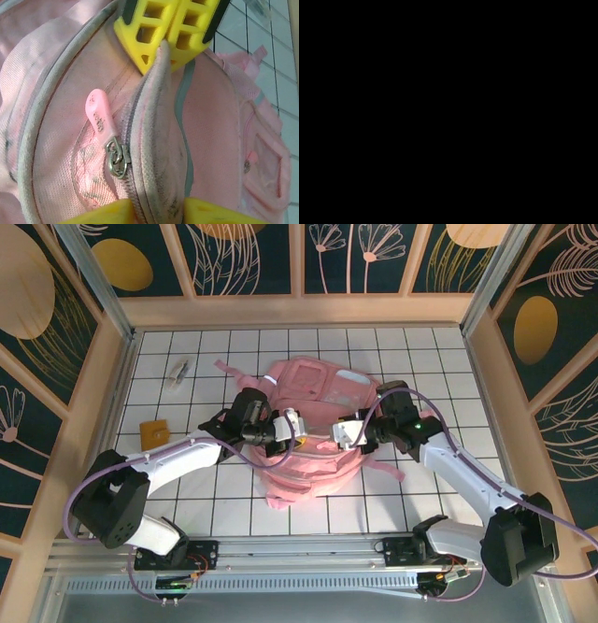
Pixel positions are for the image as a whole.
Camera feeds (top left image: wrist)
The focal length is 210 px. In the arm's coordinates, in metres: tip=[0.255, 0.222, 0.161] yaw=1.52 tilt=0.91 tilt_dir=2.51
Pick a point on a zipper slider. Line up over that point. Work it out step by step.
Zipper slider: pixel (118, 155)
Going straight down, the gripper lands at: (157, 209)
Offset right in the picture ≈ -0.019 m
Offset up in the picture ≈ 0.023 m
Picture right, in the arm's axes = (cos(yaw), sin(yaw)) = (cos(1.52), sin(1.52)) = (0.051, 0.999)
Picture up, in the arm's axes = (-sin(yaw), cos(yaw)) = (-0.999, 0.051)
Move = offset right × picture right + offset up × picture up = -0.019 × (0.051, 0.999) + 0.023 × (-0.999, 0.051) = (-0.024, -0.018) m
Target = tip + move = (0.255, 0.222) + (-0.024, -0.018) = (0.231, 0.204) m
Length of the move = √((-0.024)² + (-0.018)²) = 0.030 m
Already lined up (within 0.02 m)? 0.030 ≥ 0.02, so no
